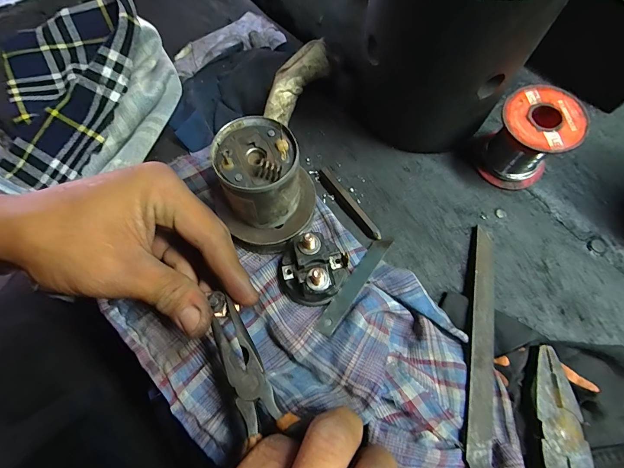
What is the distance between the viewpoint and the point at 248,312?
0.226m

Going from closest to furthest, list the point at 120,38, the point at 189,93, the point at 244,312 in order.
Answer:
1. the point at 244,312
2. the point at 120,38
3. the point at 189,93

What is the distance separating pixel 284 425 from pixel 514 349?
0.150m

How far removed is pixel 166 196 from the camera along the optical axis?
0.609ft

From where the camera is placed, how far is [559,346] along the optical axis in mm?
210

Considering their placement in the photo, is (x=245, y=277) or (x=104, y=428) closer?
(x=245, y=277)

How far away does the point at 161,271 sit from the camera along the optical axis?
189 millimetres

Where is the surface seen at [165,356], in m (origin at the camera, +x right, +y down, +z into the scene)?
(-0.093, 0.078, 0.212)

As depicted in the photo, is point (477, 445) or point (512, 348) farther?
point (512, 348)

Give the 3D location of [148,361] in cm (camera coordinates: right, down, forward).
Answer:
(-10.4, 8.1, 21.1)

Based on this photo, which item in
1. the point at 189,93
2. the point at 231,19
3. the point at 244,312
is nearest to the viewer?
the point at 244,312

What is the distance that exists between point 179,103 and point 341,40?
0.178 meters

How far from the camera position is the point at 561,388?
0.647 ft

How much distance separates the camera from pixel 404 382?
199 millimetres

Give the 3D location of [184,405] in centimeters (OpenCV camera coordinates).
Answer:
(-7.5, 10.1, 19.6)

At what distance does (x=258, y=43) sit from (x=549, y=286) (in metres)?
0.311

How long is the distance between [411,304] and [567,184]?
0.545 feet

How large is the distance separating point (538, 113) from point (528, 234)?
86mm

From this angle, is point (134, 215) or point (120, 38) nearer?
point (134, 215)

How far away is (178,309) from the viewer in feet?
0.621

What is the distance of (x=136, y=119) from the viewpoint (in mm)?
273

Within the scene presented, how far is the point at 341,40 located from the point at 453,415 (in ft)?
1.137

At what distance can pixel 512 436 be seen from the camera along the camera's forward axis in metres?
0.189
